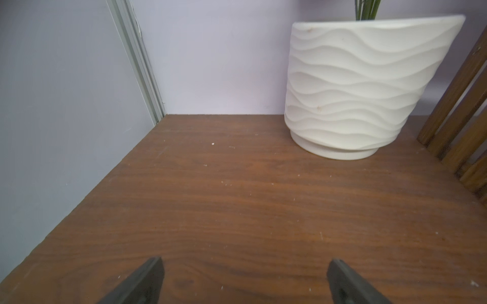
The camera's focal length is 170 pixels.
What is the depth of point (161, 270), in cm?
9.1
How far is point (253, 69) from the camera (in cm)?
42.5
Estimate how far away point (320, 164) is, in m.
0.305
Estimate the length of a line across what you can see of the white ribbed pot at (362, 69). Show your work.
Physical span ~ 17.6 cm
Edges: (372, 20), (378, 147)
Span in the image = sqrt((378 - 372)**2 + (147 - 20)**2) = 127 px
